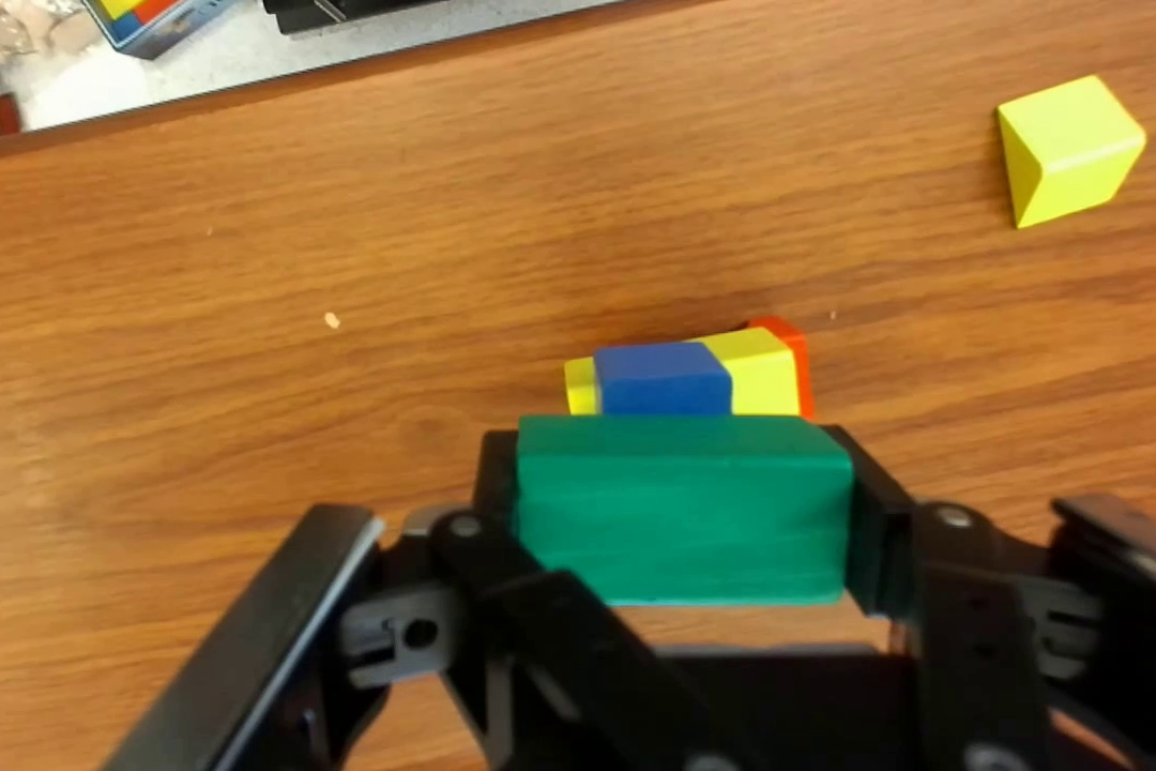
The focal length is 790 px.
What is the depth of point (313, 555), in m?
0.11
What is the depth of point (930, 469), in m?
0.28
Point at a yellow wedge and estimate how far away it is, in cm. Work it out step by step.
Location: (1071, 152)
Edges: (1053, 87), (1089, 208)
Span in pixels = sqrt((1089 - 1053)^2 + (208 - 87)^2) = 126 px
Real span: about 3.9 cm
Distance from the camera = focal length * real span / span in pixels = 790 * 3.9 / 126 = 24.5 cm
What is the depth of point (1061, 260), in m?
0.26
